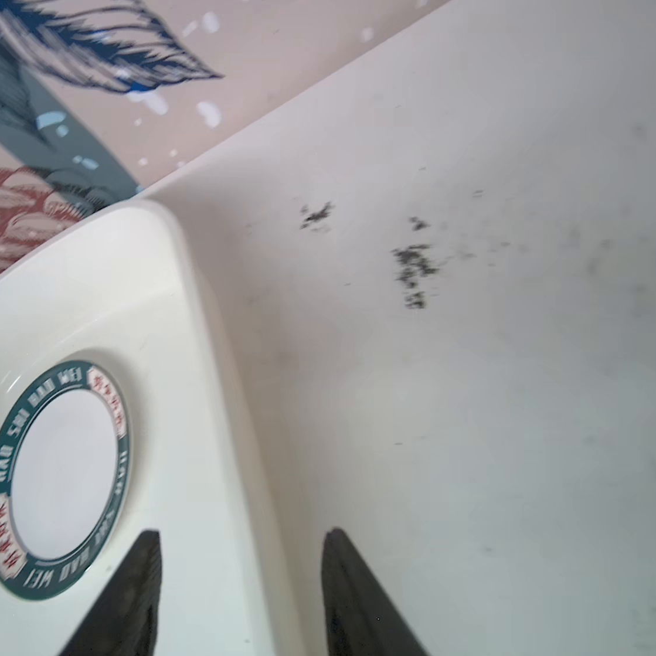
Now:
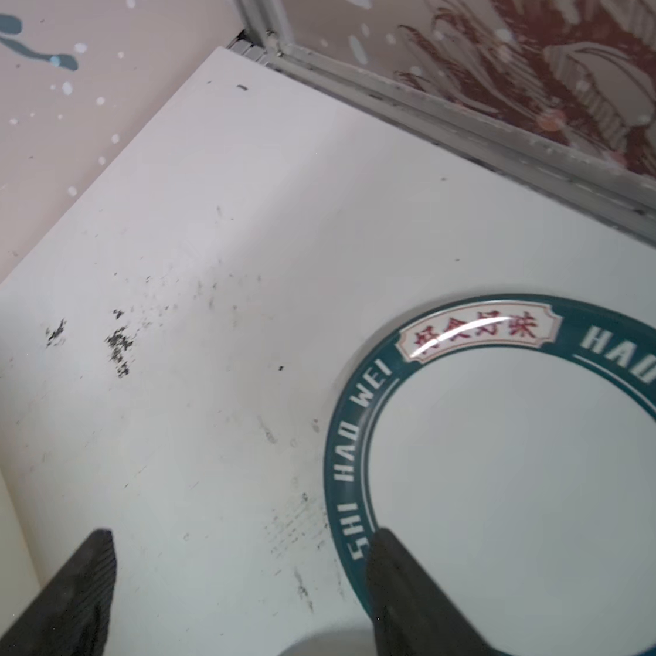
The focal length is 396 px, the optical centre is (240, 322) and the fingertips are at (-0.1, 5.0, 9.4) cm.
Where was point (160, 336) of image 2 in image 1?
[488, 279]
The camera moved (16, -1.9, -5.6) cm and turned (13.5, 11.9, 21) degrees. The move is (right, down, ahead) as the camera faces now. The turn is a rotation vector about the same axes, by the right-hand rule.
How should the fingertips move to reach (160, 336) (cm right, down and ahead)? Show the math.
Match in image 1: (488, 279)
Lens distortion: small
With the camera's turn undone = (488, 279) rotated by (-13.5, -11.9, -21) degrees = (372, 308)
Disparity in x = 372 - 160 = 212 px
Pixels from centre = 372 - 240 = 132 px
Depth = (focal length * move right - pixels from centre * move ahead) / disparity = (396 * 16 - 132 * (-5.6)) / 212 = (6336 - (-739.2)) / 212 = 7075.2 / 212 = 33.4 cm
Right of the camera = (x - centre x) * depth / focal length = (160 - 240) * 33.4 / 396 = -6.7 cm
Down from the camera = (y - centre y) * depth / focal length = (336 - 322) * 33.4 / 396 = 1.2 cm
From the fingertips = (right, down, depth) - fingertips = (-6.7, 1.2, 33.4) - (-0.1, 5.0, 9.4) = (-6.6, -3.8, 24.0) cm
Between the fingers? no
